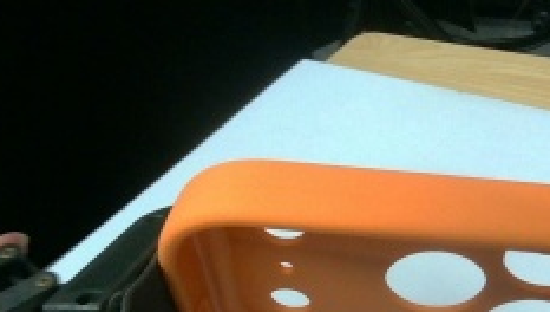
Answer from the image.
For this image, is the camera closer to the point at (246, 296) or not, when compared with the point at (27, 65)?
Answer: yes
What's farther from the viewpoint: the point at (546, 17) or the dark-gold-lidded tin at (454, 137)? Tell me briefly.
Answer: I can't spot any dark-gold-lidded tin.
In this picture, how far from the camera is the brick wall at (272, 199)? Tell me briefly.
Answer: I don't see the brick wall anywhere in the frame.
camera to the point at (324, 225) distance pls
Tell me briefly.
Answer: Around 65 mm.
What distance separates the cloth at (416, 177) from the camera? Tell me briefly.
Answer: I don't see any cloth in this image.
